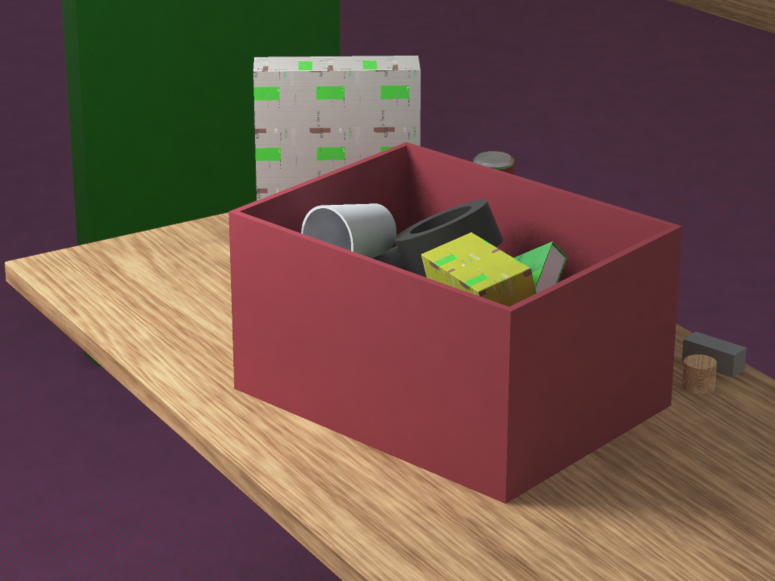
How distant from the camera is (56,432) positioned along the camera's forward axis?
406.7 cm

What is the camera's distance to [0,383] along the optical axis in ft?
13.961

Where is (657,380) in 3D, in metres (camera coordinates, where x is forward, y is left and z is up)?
(2.417, -0.302, -0.101)

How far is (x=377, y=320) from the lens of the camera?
7.529 ft

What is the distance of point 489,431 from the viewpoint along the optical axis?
7.326 ft

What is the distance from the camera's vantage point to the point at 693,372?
2.473 meters

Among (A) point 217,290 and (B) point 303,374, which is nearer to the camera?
(B) point 303,374

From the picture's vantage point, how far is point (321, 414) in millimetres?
2403

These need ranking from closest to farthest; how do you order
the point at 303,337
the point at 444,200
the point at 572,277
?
1. the point at 572,277
2. the point at 303,337
3. the point at 444,200

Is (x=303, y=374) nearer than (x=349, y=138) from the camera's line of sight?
Yes

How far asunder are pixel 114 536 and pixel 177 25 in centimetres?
102.4

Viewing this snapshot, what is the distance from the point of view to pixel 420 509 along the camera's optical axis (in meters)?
2.239

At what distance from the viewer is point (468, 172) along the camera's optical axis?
8.342 feet

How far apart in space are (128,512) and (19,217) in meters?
1.429

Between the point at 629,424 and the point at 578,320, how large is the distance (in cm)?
19.3

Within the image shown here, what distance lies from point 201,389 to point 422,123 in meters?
3.209

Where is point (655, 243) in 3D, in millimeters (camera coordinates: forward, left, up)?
(2334, -290, 51)
